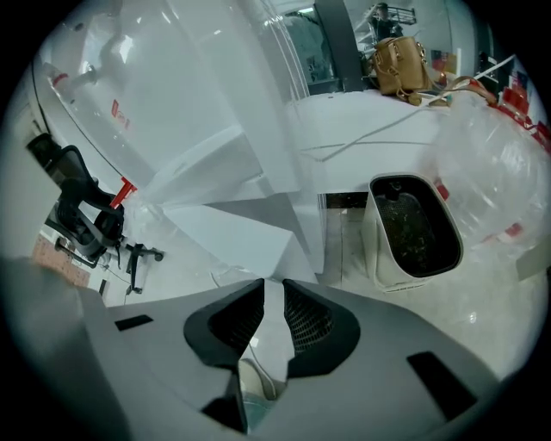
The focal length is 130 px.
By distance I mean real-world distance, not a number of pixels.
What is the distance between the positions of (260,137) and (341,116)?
31.9 cm

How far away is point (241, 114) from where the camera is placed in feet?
0.21

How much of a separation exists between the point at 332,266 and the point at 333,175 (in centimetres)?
31.1

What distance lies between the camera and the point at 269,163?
0.09m

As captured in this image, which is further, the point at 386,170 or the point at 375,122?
the point at 386,170

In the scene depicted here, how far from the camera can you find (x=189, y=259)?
2.213 feet

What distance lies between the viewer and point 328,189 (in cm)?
45.6

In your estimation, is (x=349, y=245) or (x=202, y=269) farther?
(x=202, y=269)

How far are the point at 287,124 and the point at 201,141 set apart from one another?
3.62 inches

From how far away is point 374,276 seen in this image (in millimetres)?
251

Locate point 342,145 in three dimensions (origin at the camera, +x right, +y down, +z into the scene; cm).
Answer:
(18.8, -20.0, 31.4)

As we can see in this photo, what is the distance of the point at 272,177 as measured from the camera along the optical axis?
100 mm

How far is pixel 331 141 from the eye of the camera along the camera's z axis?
0.31 metres

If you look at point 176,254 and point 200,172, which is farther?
point 176,254

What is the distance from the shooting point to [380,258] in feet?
0.74

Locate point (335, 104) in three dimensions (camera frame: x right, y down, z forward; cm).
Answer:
(14.3, -26.9, 23.5)

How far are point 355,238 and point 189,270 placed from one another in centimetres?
83.1
